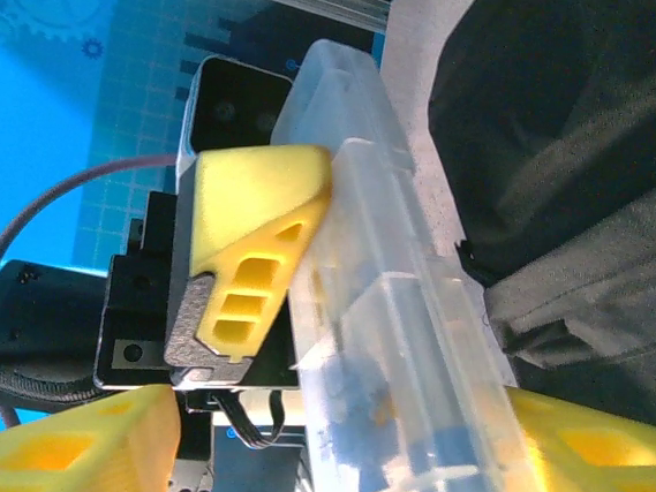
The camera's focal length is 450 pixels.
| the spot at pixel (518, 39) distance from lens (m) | 0.265 |
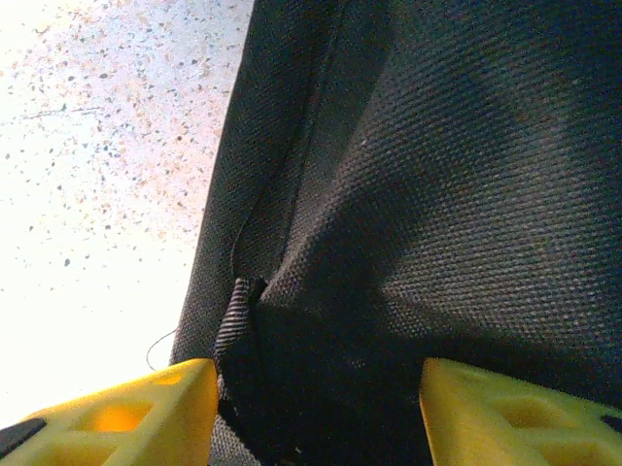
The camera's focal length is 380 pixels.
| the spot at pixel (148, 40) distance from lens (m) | 0.190 |
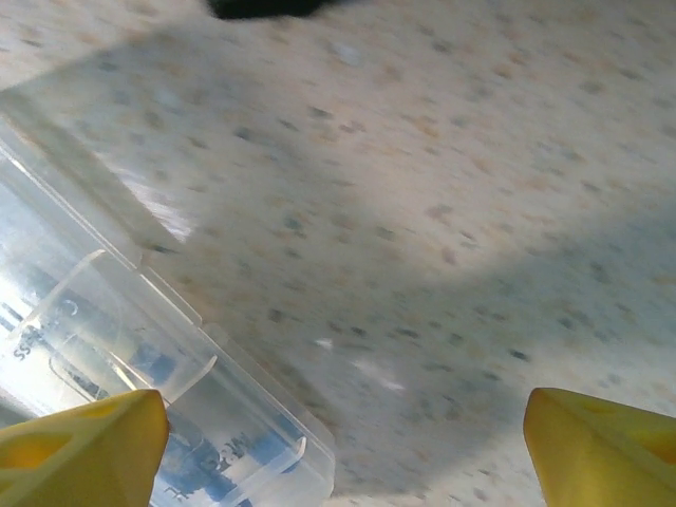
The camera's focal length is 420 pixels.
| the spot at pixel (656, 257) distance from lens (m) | 0.101 |
